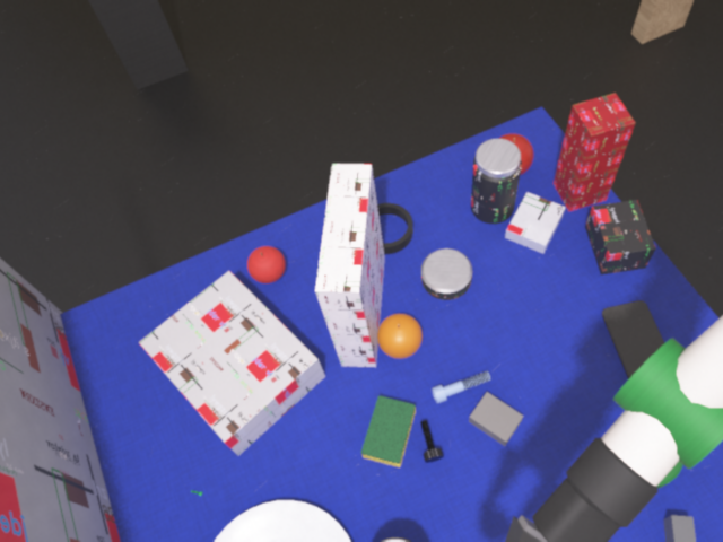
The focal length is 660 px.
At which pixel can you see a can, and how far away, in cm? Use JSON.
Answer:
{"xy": [446, 273], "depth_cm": 107.5}

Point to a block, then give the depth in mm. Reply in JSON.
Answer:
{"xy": [495, 419], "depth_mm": 959}

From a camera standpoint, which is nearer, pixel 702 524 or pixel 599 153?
pixel 702 524

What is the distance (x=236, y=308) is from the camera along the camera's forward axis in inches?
40.86

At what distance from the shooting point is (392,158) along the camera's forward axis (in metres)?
2.307

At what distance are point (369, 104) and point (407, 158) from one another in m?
0.295

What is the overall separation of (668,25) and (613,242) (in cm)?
182.3

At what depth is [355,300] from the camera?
84.4cm

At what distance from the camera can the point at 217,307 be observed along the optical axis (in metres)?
1.042

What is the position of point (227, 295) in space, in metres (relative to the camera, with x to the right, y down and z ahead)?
(-0.210, 0.038, 1.052)

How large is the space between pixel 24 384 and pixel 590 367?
0.804 meters

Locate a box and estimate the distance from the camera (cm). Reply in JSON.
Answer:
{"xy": [534, 223], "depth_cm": 111.4}

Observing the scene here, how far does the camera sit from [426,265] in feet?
3.565

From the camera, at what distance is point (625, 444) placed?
55.3 centimetres

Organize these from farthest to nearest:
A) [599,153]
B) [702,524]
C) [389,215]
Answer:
[389,215] → [599,153] → [702,524]

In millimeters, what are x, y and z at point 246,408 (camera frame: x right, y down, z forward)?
(-164, 197, 956)

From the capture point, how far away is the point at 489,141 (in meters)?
1.059

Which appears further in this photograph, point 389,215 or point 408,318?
point 389,215

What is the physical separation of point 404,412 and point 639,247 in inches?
17.98

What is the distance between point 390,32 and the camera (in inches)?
103.28
